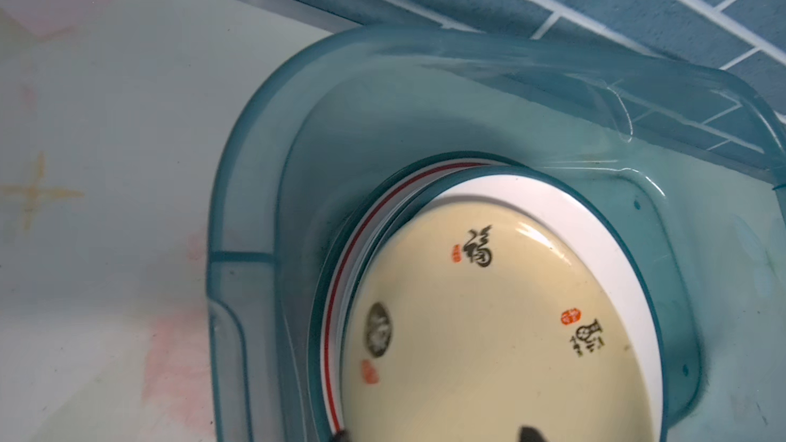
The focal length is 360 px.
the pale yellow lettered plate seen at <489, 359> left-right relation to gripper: right
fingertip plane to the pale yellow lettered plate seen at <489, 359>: 6.1 centimetres
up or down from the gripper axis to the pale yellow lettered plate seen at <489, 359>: down
